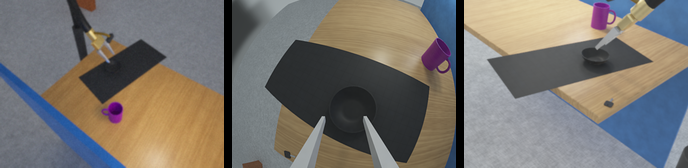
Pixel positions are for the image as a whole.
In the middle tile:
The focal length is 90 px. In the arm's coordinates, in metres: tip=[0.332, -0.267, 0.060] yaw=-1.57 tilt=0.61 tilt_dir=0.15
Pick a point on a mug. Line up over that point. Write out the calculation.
Mug: pixel (436, 56)
Spot straight below the gripper: (347, 118)
Offset right in the image ≈ 0.302 m
Offset up in the image ≈ 0.150 m
Image right, in the arm's axes = (cos(yaw), sin(yaw)) = (cos(-1.57), sin(-1.57)) = (0.001, -1.000)
Image up, in the arm's axes = (-sin(yaw), cos(yaw)) = (1.000, 0.001)
Move = offset right · image right + offset up · image up = 0.302 · (0.001, -1.000) + 0.150 · (1.000, 0.001) = (0.150, -0.302) m
Goal = tip + move = (0.332, -0.267) + (0.150, -0.302) = (0.482, -0.569) m
Length of the move = √(0.150² + (-0.302)²) = 0.337 m
Lined up before the move (within 0.02 m)? 0.337 ≥ 0.02, so no
